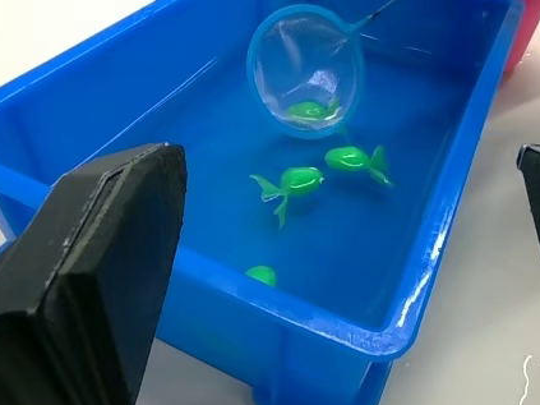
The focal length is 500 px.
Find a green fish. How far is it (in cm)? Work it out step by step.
Pixel: (298, 180)
Edges: (266, 201), (316, 167)
Span in the image = sqrt((316 - 266)**2 + (201 - 167)**2) = 60 px
True span ~ 3.1 cm
Depth = focal length * true span / span in the image = 500 * 3.1 / 60 = 25.8 cm
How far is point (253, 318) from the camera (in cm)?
15.5
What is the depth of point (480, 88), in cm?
22.9
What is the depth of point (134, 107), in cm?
27.5
